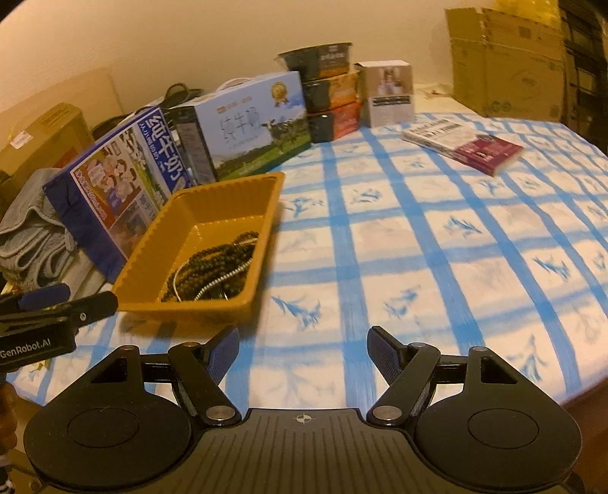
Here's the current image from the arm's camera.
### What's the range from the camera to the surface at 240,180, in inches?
17.7 in, roughly.

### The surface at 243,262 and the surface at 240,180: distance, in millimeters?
Estimated: 178 mm.

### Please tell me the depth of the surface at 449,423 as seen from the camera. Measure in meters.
Roughly 0.049 m.

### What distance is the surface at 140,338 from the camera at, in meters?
The camera is 0.321 m from the surface at 140,338.

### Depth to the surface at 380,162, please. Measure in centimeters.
54.6 cm, roughly.

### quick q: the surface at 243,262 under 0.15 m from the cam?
nope

